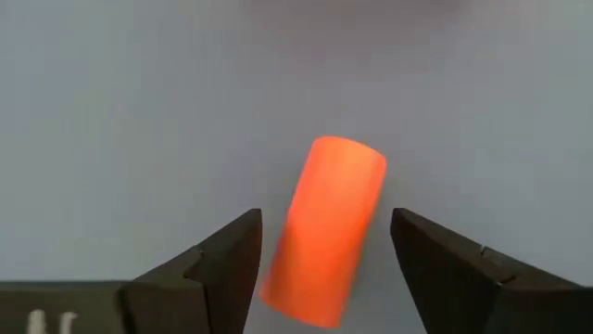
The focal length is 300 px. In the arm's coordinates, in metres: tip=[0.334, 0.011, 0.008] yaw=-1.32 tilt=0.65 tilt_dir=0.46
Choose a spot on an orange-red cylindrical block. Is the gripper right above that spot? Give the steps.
Orange-red cylindrical block: at (327, 227)
Going straight down, the gripper lands at: (326, 219)
Error right in the picture ~ 0.001 m
Error up in the picture ~ -0.004 m
Picture right, in the arm's axes = (cos(yaw), sin(yaw)) = (cos(-1.32), sin(-1.32)) = (0.248, -0.969)
Picture up, in the arm's axes = (-sin(yaw), cos(yaw)) = (0.969, 0.248)
Move = error right * picture right + error up * picture up = 0.001 * (0.248, -0.969) + (-0.004) * (0.969, 0.248) = (-0.004, -0.002) m
Target = tip + move = (0.334, 0.011) + (-0.004, -0.002) = (0.330, 0.009) m
Length of the move = sqrt((-0.004)**2 + (-0.002)**2) = 0.004 m
Lined up (within 0.02 m)? 0.004 < 0.02, so yes
